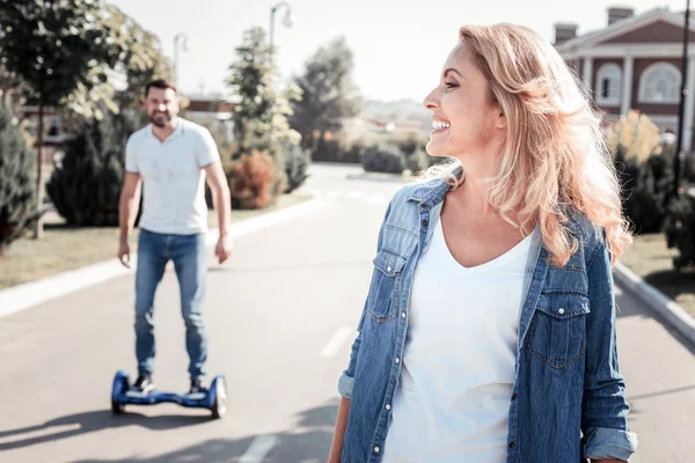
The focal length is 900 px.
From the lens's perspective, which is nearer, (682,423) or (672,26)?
(682,423)

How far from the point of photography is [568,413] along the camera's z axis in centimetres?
230

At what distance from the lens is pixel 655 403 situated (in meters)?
6.69

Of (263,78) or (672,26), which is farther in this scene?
(672,26)

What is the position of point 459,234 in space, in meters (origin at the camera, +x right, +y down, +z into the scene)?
(0.31, 0.01, 2.53)

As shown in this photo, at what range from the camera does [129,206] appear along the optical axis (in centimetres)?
645

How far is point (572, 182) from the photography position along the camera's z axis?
2.46 metres

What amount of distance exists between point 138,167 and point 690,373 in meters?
4.86

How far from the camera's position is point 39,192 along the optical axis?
14172 mm

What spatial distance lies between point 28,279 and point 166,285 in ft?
5.55

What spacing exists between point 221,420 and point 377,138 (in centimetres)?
6987

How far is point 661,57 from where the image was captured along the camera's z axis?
2372 inches

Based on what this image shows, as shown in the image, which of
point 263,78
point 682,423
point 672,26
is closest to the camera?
point 682,423

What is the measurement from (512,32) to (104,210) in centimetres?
1624

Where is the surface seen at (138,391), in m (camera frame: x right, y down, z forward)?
(-1.40, 1.07, 6.02)

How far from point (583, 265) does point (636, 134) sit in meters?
19.5

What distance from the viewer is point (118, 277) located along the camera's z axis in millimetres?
12078

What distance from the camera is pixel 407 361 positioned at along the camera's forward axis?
2449mm

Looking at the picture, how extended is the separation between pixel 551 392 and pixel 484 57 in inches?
35.2

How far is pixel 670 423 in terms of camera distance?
623cm

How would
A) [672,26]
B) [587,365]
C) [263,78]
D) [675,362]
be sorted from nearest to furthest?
1. [587,365]
2. [675,362]
3. [263,78]
4. [672,26]

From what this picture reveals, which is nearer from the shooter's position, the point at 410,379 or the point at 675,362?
the point at 410,379

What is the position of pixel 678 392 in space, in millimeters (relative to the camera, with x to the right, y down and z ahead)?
(2573, 1257, 7008)
